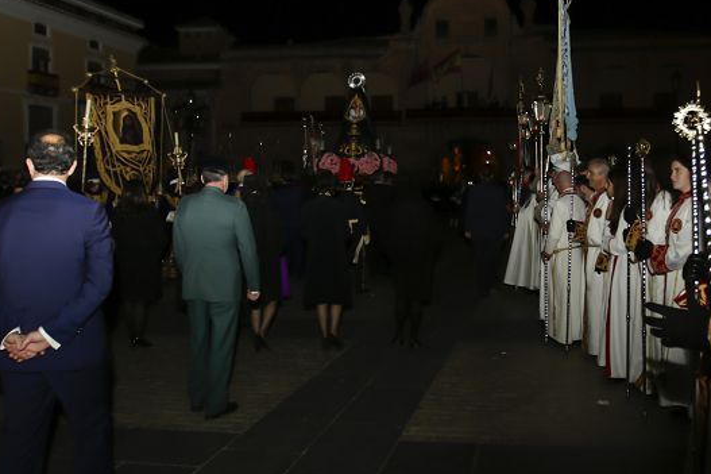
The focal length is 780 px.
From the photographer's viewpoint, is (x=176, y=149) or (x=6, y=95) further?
(x=6, y=95)

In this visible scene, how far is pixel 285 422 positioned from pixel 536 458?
6.66ft

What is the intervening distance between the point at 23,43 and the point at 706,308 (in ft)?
125

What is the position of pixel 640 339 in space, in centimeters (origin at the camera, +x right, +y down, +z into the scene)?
(255, 92, 677)

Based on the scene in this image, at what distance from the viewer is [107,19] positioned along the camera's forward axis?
138 ft

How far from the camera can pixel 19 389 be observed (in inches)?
153

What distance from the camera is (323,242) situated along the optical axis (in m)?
8.88

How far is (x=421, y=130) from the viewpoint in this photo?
38.9m

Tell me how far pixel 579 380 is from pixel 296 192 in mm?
6897

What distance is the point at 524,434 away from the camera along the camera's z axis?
18.5 feet

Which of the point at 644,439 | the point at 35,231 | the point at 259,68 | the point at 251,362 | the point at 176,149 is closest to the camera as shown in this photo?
the point at 35,231

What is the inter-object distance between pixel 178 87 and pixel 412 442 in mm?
41287

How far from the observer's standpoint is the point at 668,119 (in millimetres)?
35708

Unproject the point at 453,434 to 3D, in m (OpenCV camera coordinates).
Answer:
(0.73, 1.45, 5.71)

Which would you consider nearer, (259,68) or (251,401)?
(251,401)

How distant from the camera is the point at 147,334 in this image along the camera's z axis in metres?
10.0

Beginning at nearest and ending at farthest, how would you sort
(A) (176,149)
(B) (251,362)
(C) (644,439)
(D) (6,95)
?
1. (C) (644,439)
2. (B) (251,362)
3. (A) (176,149)
4. (D) (6,95)

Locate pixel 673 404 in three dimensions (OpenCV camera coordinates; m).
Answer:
(2.50, 1.31, 5.92)

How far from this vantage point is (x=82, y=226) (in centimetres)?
394

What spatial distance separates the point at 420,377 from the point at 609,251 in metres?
2.19

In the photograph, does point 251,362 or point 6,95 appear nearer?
point 251,362

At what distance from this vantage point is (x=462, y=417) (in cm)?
610

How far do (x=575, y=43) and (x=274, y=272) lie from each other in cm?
3640
